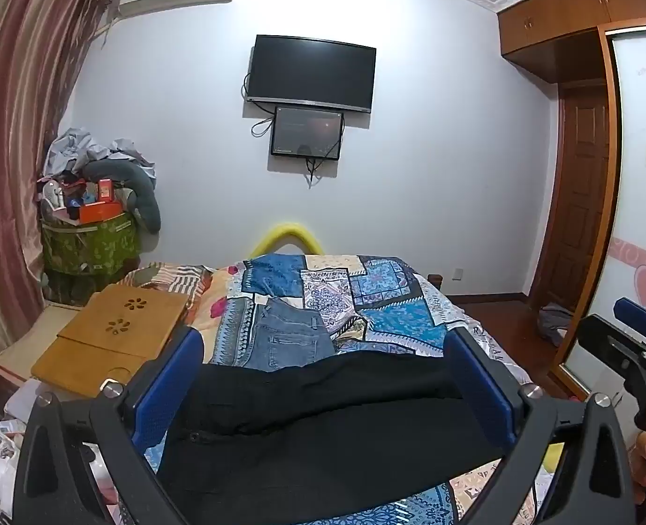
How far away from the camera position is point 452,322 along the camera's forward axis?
778 mm

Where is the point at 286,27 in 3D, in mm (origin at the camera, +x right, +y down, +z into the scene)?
(-222, -1417, 1314)

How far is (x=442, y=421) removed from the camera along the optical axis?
0.38 metres

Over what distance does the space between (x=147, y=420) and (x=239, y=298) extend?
2.636 ft

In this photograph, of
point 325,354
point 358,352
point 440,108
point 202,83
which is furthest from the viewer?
point 440,108

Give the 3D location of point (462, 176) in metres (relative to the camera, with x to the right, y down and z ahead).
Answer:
(0.978, -0.593, 1.789)

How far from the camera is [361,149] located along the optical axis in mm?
1649

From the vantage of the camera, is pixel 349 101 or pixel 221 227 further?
pixel 221 227

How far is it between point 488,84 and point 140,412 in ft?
7.82

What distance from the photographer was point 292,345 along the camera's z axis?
70.7 centimetres

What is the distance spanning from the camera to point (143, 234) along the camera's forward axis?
1629mm

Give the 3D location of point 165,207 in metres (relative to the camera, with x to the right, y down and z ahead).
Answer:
(-0.986, -0.334, 1.599)

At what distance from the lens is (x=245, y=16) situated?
1.25 metres

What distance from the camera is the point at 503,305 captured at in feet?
7.01

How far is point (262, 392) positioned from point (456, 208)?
185.3 centimetres

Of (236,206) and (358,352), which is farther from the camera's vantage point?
(236,206)

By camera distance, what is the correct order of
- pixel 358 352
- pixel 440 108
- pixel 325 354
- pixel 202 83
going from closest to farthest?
pixel 358 352, pixel 325 354, pixel 202 83, pixel 440 108

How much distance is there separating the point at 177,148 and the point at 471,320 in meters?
1.74

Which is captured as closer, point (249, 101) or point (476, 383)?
point (476, 383)

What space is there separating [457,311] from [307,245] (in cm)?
112.9

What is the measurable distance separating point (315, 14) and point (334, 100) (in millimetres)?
639

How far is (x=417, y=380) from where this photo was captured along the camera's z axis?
491mm

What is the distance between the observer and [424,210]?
72.50 inches
